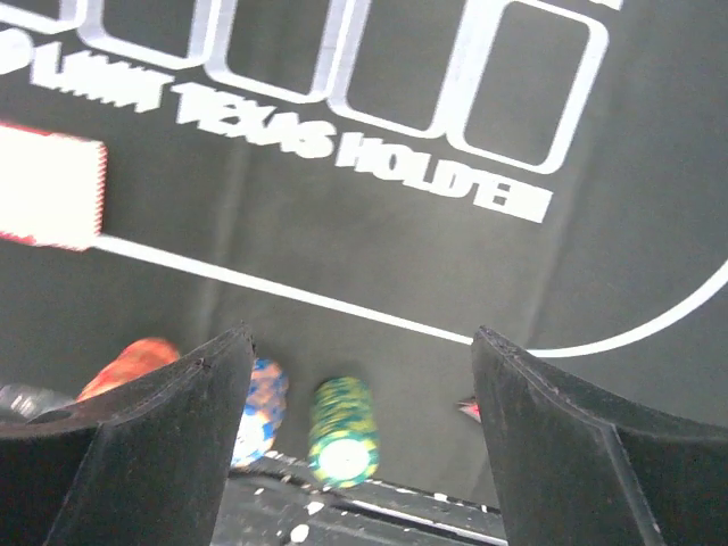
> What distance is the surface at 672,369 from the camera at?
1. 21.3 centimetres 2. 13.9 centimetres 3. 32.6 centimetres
3.
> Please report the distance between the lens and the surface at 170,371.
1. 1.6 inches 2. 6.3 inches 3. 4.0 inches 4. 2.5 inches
3.
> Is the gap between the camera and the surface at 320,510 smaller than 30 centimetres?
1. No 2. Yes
1.
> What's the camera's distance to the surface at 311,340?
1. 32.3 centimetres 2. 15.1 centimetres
1.
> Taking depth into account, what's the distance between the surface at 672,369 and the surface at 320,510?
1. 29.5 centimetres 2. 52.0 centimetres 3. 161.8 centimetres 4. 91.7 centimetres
1.
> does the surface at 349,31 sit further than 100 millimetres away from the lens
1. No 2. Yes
2.
